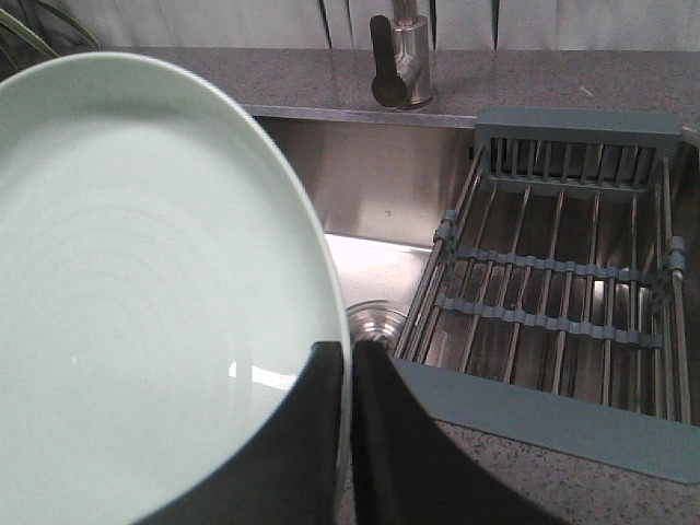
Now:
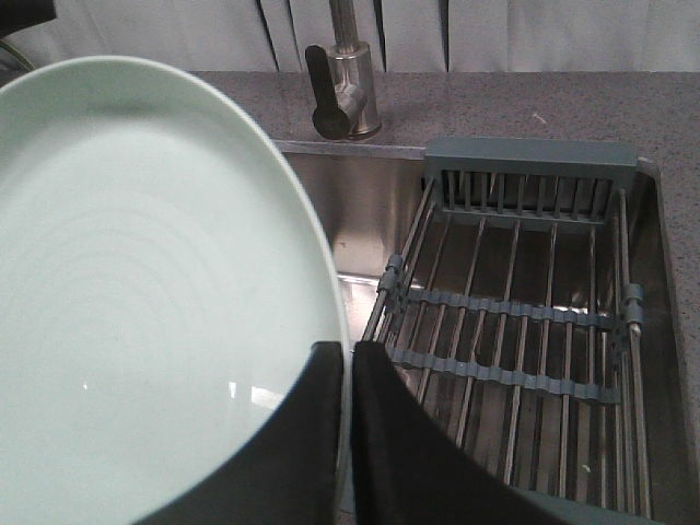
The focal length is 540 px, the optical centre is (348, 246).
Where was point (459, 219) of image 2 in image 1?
[505, 186]
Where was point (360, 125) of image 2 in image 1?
[413, 95]
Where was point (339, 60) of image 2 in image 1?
[398, 32]
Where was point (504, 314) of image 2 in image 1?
[549, 270]
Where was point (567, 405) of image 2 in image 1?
[609, 348]
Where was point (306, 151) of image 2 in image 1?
[360, 120]
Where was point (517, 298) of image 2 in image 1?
[562, 256]
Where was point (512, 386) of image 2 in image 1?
[557, 331]
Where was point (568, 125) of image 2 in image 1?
[614, 98]
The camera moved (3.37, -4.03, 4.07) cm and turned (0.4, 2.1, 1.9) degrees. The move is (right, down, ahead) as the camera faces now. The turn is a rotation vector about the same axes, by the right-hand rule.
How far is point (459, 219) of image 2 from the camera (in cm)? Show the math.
Same point in image 1: (505, 186)
Lens distortion: small
With the camera's turn undone = (505, 186) rotated by (-0.4, -2.1, -1.9) degrees = (482, 186)
Shift in y = 186 − 219 = -33 px
Pixels from centre = 186 − 246 = -60 px
Depth = (focal length × move down − pixels from centre × move ahead) ÷ shift = (540 × (-4.03) − (-60) × 4.07) ÷ (-33) = (-2176.2 − (-244.2)) ÷ (-33) = -1932 ÷ (-33) = 58.5 cm
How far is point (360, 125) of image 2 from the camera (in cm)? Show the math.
Same point in image 1: (413, 95)
Lens distortion: small
With the camera's turn undone = (413, 95) rotated by (-0.4, -2.1, -1.9) degrees = (388, 98)
Shift in x = 388 − 360 = 28 px
Pixels from centre = 388 − 348 = 40 px
Depth = (focal length × move right − pixels from centre × move ahead) ÷ shift = (540 × 3.37 − 40 × 4.07) ÷ 28 = (1819.8 − 162.8) ÷ 28 = 1657 ÷ 28 = 59.2 cm
